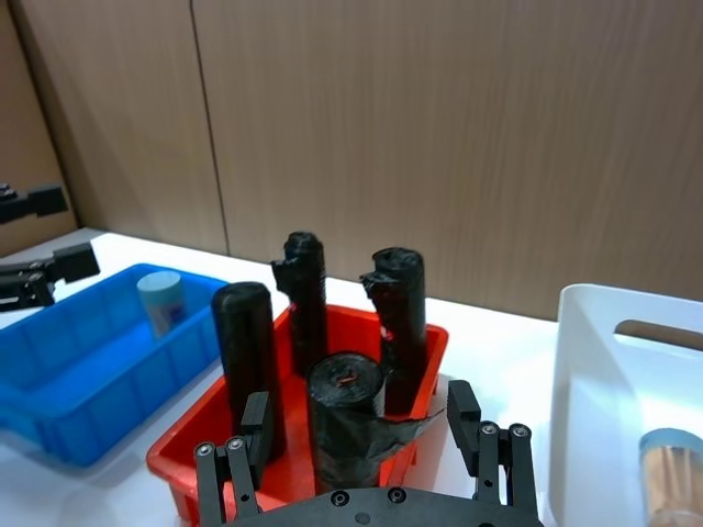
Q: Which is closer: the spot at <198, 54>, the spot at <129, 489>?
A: The spot at <129, 489>, I think.
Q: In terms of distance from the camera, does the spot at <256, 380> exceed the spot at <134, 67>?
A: no
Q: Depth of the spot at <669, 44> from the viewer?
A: It's 16 in away.
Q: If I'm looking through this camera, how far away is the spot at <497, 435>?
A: About 5 in from the camera.
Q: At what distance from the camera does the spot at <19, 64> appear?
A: Around 29 in.
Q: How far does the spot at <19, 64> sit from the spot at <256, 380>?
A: I get 30 in.
